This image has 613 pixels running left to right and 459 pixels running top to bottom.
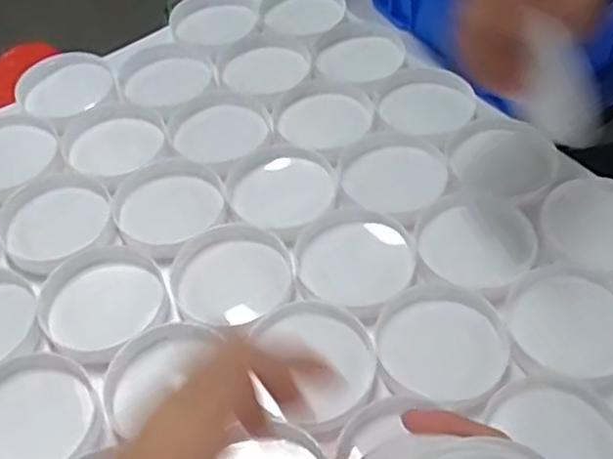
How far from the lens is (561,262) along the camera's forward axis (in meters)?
0.43

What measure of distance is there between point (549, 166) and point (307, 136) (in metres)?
0.19

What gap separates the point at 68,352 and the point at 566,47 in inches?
12.81

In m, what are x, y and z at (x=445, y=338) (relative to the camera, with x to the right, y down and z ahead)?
(0.086, 0.067, 0.417)

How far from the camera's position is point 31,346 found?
0.42 metres

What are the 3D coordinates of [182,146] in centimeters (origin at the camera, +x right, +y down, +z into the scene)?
(-9.5, -6.3, 52.1)

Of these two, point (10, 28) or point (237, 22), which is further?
point (10, 28)

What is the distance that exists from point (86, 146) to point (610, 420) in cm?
42.3

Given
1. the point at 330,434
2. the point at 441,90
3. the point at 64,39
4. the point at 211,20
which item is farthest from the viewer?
the point at 64,39

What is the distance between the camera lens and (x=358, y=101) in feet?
1.77

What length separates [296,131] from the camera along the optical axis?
0.56 metres

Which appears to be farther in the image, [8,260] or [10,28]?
[10,28]

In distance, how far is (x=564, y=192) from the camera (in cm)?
46.4

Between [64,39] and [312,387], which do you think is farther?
[64,39]

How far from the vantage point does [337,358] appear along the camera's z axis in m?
0.40

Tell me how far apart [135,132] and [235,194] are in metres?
0.12

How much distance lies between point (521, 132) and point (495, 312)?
0.15 metres

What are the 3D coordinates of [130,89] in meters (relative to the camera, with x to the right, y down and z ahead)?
(-0.144, -0.115, 0.559)

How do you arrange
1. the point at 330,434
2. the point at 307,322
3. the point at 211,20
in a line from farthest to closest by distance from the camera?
the point at 211,20 > the point at 307,322 > the point at 330,434

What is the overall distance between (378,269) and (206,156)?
0.17m

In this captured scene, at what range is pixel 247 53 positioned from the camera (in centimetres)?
59.0

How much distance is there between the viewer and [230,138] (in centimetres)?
52.6

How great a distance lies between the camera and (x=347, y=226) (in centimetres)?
45.5
